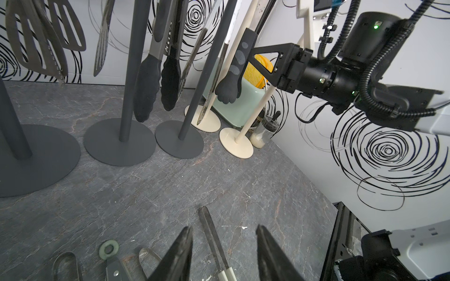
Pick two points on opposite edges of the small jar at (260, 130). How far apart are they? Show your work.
Real span ~ 6.2 cm
Opposite edges: (256, 127), (270, 137)
Apparent span = sqrt((270 - 256)**2 + (137 - 127)**2) = 17 px
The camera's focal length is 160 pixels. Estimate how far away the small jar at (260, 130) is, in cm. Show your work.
Distance = focal length * real span / apparent span = 160 * 6.2 / 17 = 58.4 cm
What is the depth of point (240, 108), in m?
0.573
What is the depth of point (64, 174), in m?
0.269
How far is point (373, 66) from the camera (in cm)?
24.1
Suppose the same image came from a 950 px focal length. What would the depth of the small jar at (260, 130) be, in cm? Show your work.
Distance = focal length * real span / apparent span = 950 * 6.2 / 17 = 346.5 cm
